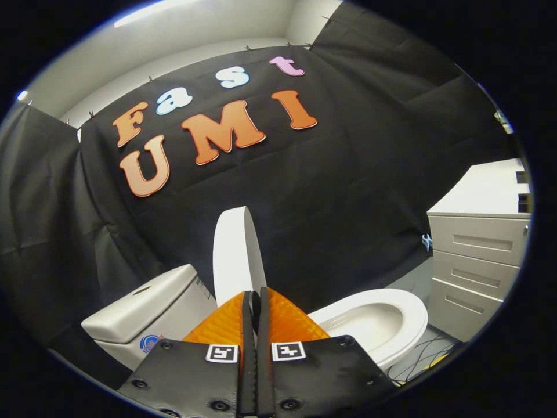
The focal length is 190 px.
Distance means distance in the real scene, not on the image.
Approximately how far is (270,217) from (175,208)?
1.694 feet

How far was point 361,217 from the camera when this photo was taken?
104.1 centimetres

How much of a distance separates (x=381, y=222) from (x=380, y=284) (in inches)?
17.44

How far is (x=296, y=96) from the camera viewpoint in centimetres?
100.2

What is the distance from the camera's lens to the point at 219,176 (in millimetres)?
941

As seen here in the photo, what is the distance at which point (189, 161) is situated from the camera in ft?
3.020

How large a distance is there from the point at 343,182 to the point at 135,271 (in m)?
1.434

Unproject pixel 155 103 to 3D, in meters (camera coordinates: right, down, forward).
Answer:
(-0.780, -0.828, 0.881)

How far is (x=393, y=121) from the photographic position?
0.985m

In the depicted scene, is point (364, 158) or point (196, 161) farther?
point (364, 158)

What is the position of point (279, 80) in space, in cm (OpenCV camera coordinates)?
(4.3, -97.4, 99.1)

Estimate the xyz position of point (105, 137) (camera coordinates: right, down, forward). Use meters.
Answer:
(-1.197, -0.614, 0.830)

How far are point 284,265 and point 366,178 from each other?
0.752m

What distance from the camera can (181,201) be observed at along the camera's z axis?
92.1 centimetres

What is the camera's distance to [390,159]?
1.035 m

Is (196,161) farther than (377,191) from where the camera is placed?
No

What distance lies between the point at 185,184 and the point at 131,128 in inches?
25.52

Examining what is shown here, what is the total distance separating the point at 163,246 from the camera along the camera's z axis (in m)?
0.946

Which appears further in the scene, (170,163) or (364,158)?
(364,158)

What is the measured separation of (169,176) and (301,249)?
0.856m

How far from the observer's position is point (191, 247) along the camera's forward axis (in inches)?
37.15
